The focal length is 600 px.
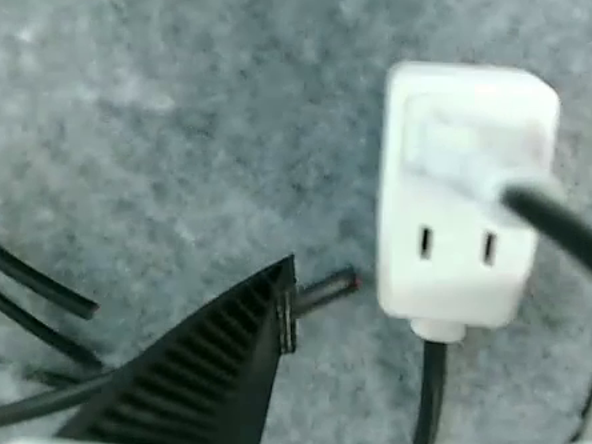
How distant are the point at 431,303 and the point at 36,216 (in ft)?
0.31

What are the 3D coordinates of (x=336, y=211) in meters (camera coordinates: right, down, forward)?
(0.009, -0.002, 0.134)

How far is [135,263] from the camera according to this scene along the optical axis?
0.15 meters

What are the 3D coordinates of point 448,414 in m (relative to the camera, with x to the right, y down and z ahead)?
(0.037, 0.046, 0.147)

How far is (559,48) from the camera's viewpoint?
114 millimetres

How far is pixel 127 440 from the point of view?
0.276ft

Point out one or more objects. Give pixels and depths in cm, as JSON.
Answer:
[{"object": "grey carpet", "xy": [139, 16], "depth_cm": 12.7}, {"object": "white outlet socket", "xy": [467, 183], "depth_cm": 9.7}]

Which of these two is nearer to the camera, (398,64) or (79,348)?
(398,64)

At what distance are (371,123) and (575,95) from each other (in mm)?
41

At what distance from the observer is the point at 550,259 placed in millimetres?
130

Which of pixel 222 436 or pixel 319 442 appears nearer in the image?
pixel 222 436

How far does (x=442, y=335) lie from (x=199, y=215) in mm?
60

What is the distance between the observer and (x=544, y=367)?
13.8cm

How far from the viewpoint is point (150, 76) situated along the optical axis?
13.1 centimetres

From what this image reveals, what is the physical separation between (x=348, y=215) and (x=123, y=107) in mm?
55

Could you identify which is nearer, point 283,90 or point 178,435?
point 178,435

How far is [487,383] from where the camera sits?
0.465 ft

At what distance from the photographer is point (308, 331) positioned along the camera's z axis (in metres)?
0.15
